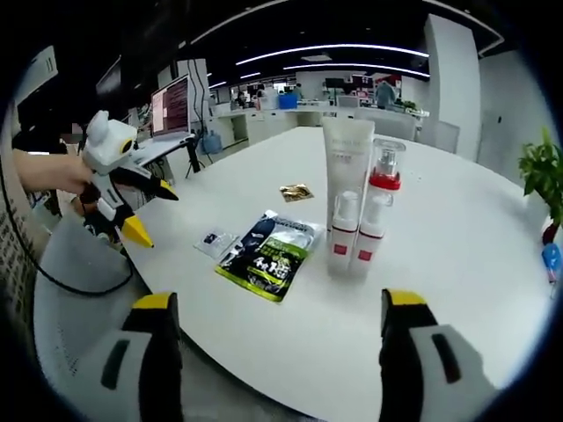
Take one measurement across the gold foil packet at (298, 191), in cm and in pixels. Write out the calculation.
Physical span ≈ 6.4 cm
Opposite edges: (282, 195), (309, 189)
Apparent span = √((309 - 282)² + (195 - 189)²) = 28 px
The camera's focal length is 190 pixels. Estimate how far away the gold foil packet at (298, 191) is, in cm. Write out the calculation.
Depth = focal length · physical span / apparent span = 190 · 6.4 / 28 = 43.4 cm
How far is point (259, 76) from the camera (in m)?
4.710
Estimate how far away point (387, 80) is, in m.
3.624
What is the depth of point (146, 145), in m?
0.651
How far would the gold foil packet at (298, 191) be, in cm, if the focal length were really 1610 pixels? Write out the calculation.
Depth = focal length · physical span / apparent span = 1610 · 6.4 / 28 = 368.0 cm
